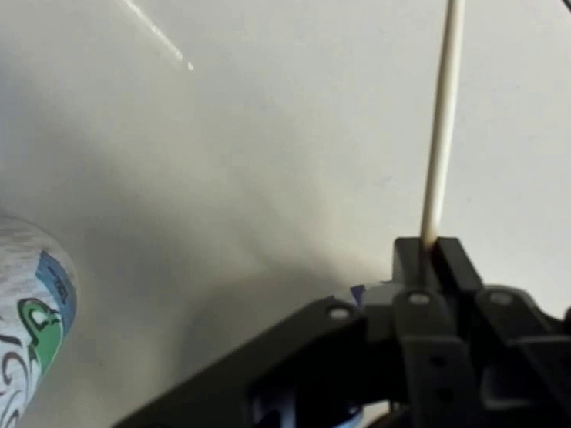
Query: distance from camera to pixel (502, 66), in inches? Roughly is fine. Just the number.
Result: 9
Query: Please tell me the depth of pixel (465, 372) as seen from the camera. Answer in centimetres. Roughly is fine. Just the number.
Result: 9
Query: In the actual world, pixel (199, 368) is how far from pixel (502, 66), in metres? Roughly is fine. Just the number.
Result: 0.18
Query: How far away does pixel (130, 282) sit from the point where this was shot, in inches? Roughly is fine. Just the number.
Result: 9
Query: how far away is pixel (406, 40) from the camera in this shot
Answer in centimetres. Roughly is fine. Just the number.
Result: 22
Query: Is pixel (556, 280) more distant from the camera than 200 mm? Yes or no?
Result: yes
